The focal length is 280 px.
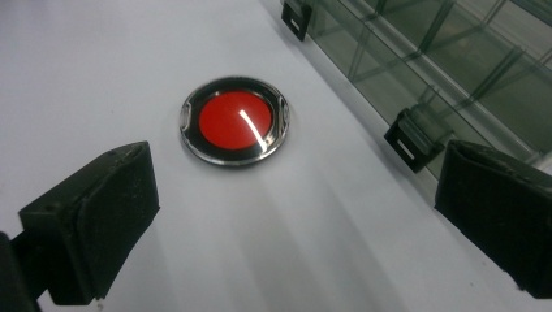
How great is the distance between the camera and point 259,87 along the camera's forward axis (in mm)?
169

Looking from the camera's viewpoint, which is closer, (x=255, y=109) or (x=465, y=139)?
(x=465, y=139)

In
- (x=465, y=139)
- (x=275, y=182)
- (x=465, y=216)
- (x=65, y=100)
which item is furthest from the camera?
(x=65, y=100)

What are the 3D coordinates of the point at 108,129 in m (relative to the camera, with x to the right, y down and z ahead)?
(-0.096, -0.015, 0.162)

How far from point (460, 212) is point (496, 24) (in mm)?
204

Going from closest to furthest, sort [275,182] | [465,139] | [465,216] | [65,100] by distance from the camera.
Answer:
1. [465,216]
2. [465,139]
3. [275,182]
4. [65,100]

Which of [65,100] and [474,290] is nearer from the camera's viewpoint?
[474,290]

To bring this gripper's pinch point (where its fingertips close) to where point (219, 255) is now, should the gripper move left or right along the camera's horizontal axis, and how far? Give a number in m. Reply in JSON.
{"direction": "left", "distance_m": 0.034}

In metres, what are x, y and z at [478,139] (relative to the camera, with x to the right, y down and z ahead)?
(0.084, -0.007, 0.117)

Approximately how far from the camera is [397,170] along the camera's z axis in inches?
6.05

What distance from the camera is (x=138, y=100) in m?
0.173

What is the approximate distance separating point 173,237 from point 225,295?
36 millimetres

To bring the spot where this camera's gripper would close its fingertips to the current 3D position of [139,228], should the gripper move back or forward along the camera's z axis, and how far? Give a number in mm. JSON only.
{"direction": "back", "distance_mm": 35}

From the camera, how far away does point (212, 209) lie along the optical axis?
0.140 m

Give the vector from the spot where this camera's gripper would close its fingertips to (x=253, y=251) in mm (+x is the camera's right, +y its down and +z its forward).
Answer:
(-19, 38, 18)

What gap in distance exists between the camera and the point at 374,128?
16.7cm

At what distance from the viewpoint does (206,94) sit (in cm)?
16.5

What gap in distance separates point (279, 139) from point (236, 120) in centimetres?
2.7

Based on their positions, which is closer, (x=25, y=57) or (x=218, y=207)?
(x=218, y=207)

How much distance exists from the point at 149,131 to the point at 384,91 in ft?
0.441

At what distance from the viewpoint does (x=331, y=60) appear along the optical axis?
19.2 cm

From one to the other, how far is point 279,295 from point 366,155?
0.086 meters

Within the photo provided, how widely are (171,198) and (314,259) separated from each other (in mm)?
76

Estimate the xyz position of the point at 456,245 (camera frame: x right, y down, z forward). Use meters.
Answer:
(0.086, 0.043, 0.134)

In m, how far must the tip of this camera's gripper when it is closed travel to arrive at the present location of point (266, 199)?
0.037

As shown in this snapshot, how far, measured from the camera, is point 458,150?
77 mm

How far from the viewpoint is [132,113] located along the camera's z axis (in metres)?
0.168
